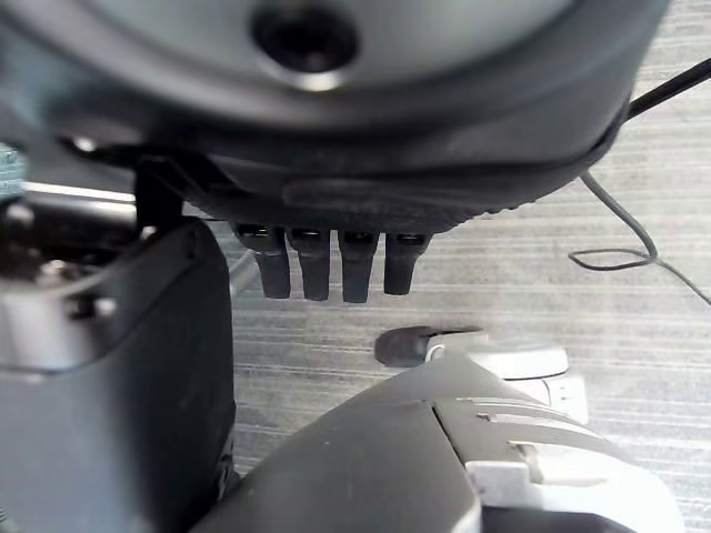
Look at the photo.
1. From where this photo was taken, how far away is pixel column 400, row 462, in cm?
7.3 centimeters
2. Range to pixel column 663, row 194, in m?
0.540 meters
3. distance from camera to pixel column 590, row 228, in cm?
56.0 centimeters
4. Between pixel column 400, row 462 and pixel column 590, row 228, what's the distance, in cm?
63.6 centimeters
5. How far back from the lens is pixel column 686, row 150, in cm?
53.5 centimeters
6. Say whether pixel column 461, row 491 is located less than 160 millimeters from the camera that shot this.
yes
